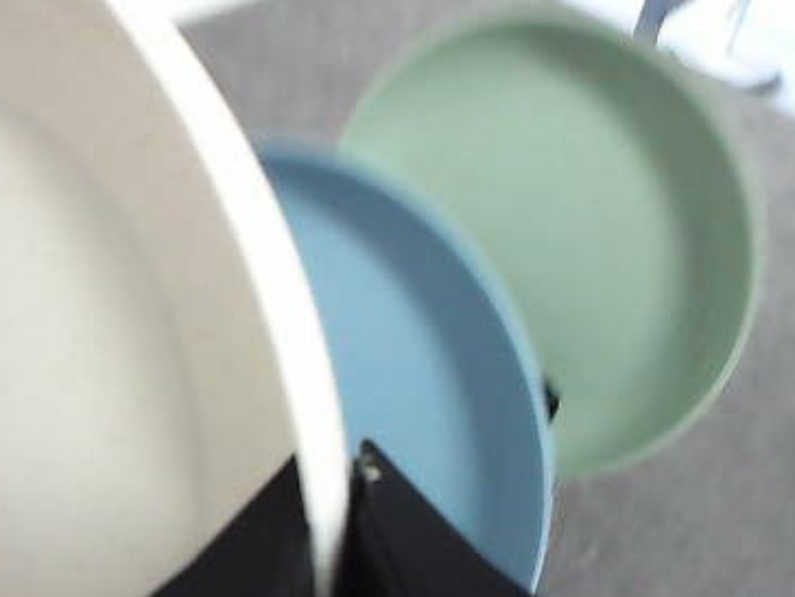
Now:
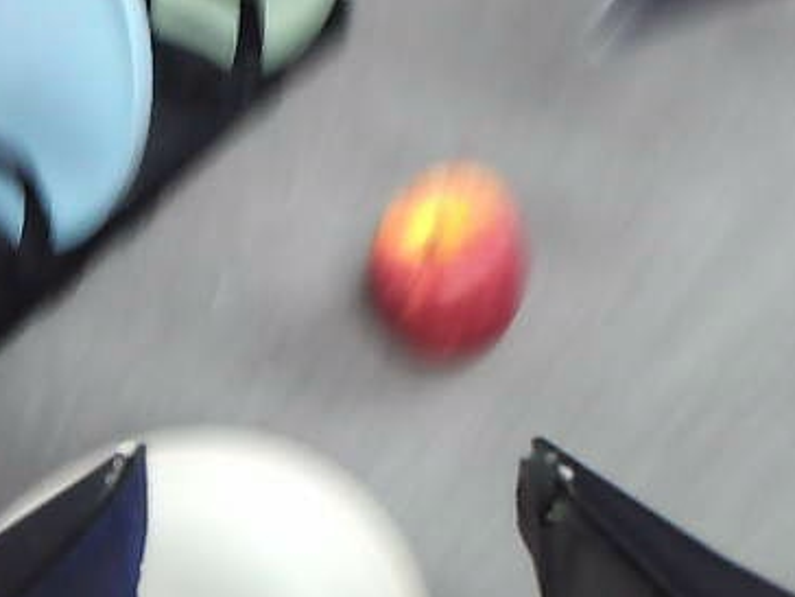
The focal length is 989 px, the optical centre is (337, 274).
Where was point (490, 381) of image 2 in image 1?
out of view
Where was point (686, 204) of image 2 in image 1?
out of view
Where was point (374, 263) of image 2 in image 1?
out of view
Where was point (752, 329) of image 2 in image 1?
out of view
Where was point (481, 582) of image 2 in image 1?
out of view
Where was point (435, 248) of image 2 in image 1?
out of view
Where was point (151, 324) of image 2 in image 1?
out of view
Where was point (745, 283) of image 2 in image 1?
out of view
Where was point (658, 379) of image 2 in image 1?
out of view
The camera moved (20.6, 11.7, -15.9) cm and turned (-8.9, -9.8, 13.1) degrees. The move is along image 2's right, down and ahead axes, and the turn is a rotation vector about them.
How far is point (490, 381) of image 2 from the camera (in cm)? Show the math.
Match in image 1: out of view, so can't triangulate
Depth ≈ 45.8 cm
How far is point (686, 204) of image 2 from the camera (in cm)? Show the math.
Match in image 1: out of view, so can't triangulate
Depth ≈ 50.8 cm
